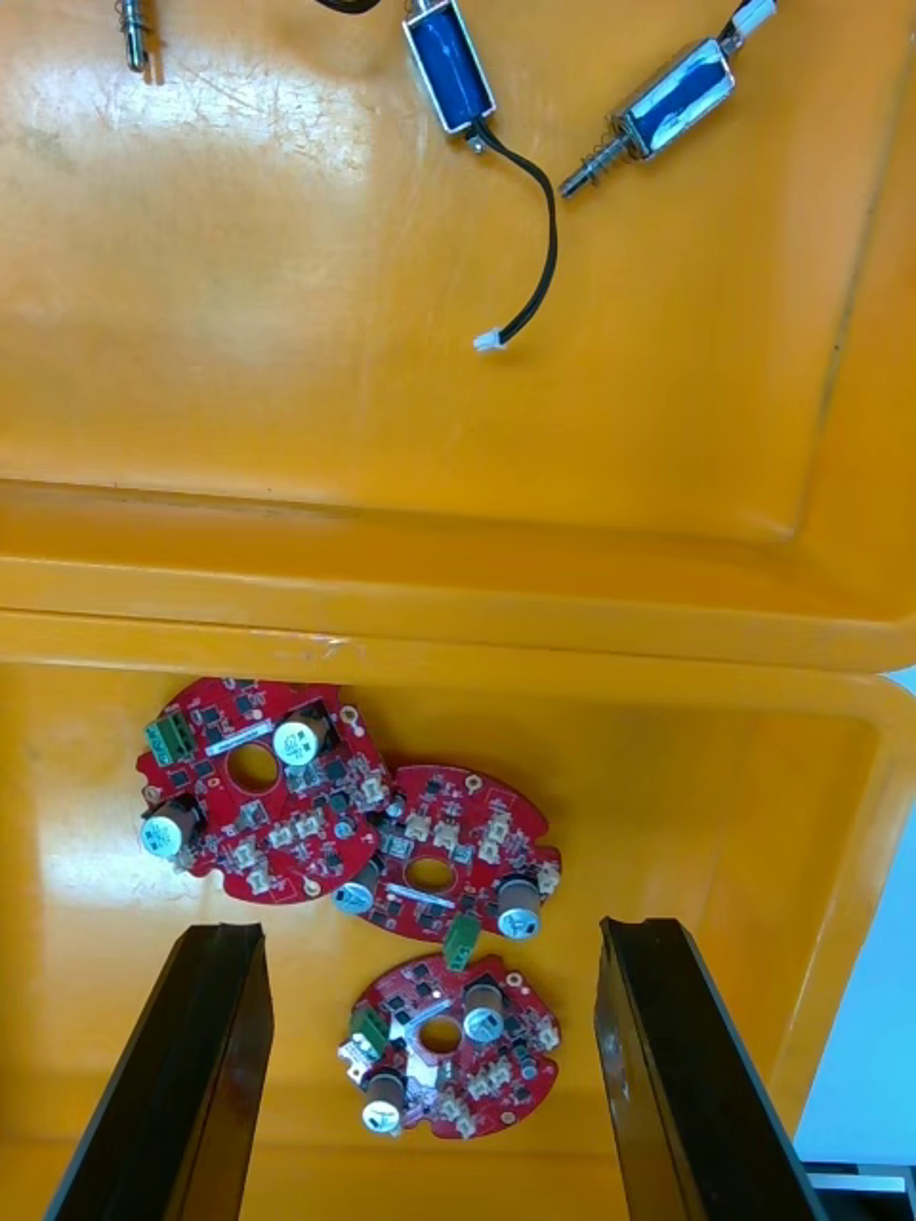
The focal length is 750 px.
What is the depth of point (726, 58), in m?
0.211
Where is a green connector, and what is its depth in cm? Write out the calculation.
Location: (462, 935)
Edge pixels: (450, 967), (471, 914)
Apparent span = sqrt((471 - 450)^2 + (967 - 914)^2) = 57 px
Actual span ≈ 2.1 cm
Distance = focal length * actual span / apparent span = 750 * 2.1 / 57 = 27.6 cm
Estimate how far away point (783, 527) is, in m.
0.260
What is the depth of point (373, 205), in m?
0.225
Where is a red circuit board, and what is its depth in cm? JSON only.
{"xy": [315, 828], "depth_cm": 26.7}
